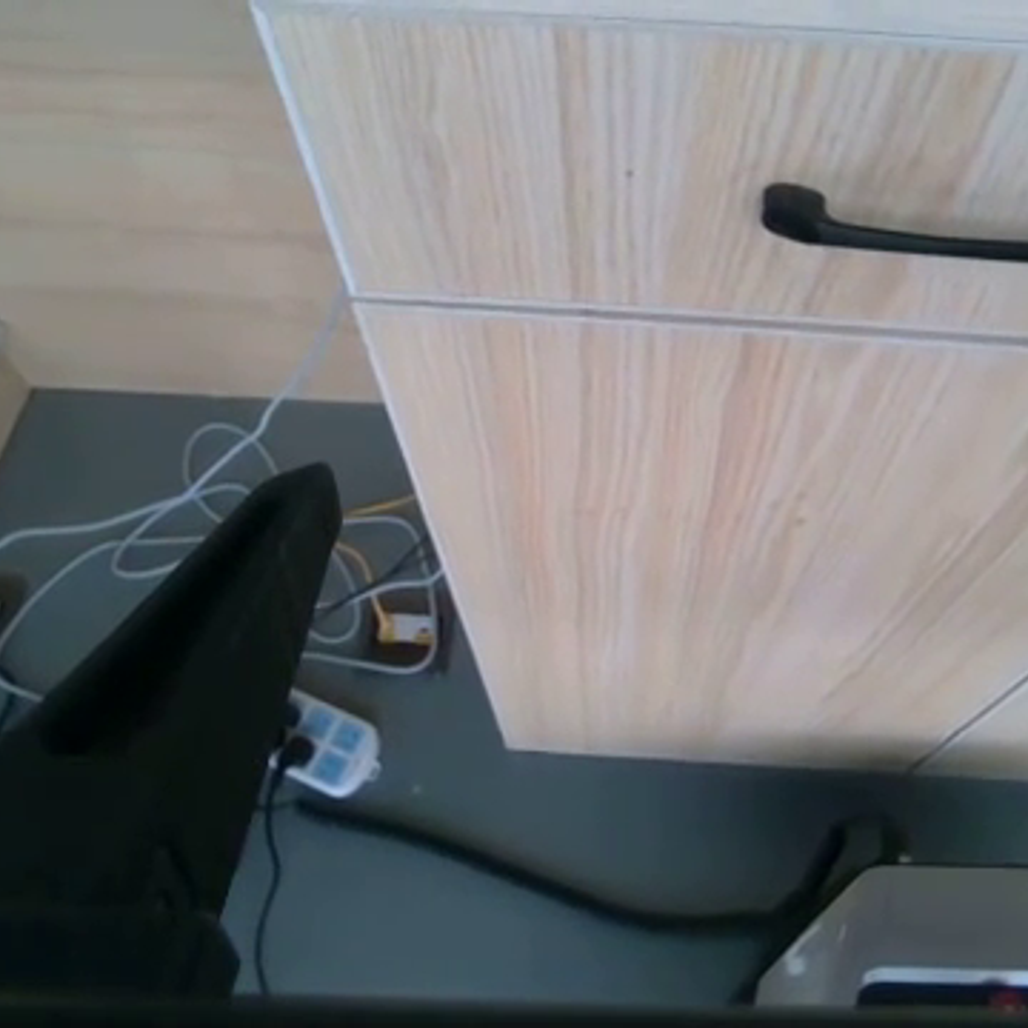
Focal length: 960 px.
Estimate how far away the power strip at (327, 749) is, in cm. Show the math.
Physical span ≈ 8.5 cm
Edges: (309, 789), (345, 711)
Apparent span = √((345 − 309)² + (789 − 711)²) = 86 px
Depth = focal length × physical span ÷ apparent span = 960 × 8.5 ÷ 86 = 94.9 cm
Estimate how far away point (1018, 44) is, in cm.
27.2
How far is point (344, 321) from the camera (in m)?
1.048
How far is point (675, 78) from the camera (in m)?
0.285
